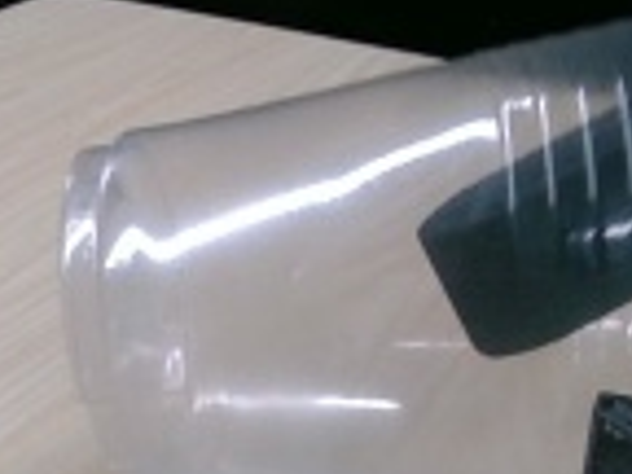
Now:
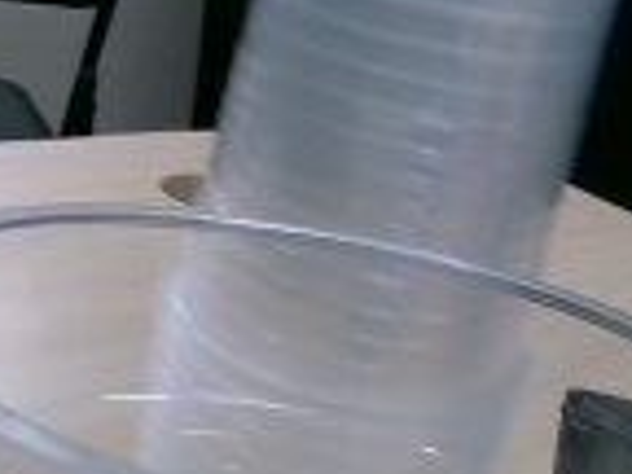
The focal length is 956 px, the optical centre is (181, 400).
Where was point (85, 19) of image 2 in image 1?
out of view
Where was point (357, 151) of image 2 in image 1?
out of view
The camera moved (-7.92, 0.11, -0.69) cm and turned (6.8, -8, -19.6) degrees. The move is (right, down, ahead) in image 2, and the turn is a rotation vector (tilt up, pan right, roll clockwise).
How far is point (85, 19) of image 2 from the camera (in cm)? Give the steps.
Match in image 1: out of view, so can't triangulate
Estimated depth ~ 150.4 cm
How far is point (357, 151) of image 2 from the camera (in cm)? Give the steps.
Match in image 1: out of view, so can't triangulate
Estimated depth ~ 13.8 cm
